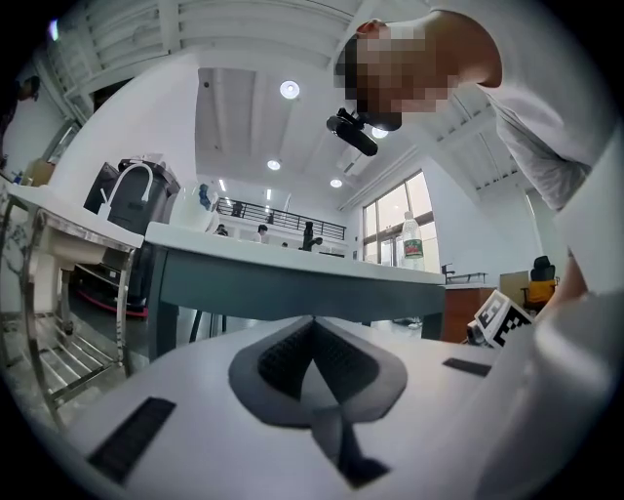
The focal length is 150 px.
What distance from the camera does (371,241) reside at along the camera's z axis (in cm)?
583.9

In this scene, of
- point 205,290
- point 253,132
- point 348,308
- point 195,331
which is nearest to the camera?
point 205,290

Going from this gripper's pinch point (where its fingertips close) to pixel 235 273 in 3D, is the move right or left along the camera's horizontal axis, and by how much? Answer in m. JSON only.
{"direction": "left", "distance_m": 0.116}

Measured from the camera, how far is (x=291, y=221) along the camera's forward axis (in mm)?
6669

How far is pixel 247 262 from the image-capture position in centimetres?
19.3

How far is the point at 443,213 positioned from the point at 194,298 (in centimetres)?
468.4

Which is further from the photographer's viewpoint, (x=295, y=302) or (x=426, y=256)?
(x=426, y=256)

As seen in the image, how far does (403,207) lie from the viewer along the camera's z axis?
468.3 centimetres

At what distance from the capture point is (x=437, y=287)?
333mm

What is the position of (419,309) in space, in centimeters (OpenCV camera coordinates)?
(26.2, 15.1, 29.7)

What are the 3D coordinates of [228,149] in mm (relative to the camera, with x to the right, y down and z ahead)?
(-3580, -4179, 5125)

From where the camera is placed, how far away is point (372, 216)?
19.986ft

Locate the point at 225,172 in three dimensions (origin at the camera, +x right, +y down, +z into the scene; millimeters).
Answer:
(-3806, -3304, 5522)

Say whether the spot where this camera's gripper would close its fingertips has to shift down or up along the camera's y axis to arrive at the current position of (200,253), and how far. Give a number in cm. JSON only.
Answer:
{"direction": "up", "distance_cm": 4.5}

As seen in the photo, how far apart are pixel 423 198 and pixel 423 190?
0.896 feet

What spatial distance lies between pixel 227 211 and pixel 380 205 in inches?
257.68

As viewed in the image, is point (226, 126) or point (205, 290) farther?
point (226, 126)

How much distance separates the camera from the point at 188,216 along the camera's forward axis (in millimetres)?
194

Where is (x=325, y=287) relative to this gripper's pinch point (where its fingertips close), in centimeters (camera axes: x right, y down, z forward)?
(1.3, 1.1, 12.1)

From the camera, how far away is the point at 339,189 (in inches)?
273.64

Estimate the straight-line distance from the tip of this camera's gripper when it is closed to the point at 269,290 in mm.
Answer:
116

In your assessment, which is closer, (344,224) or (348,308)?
(348,308)

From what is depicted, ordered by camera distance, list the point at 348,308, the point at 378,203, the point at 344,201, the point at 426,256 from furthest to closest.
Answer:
the point at 344,201
the point at 378,203
the point at 426,256
the point at 348,308

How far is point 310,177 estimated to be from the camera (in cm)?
650.8

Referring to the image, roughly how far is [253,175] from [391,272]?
23.087ft

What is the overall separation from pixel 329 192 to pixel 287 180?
212.4cm

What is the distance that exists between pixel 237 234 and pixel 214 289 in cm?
607.8
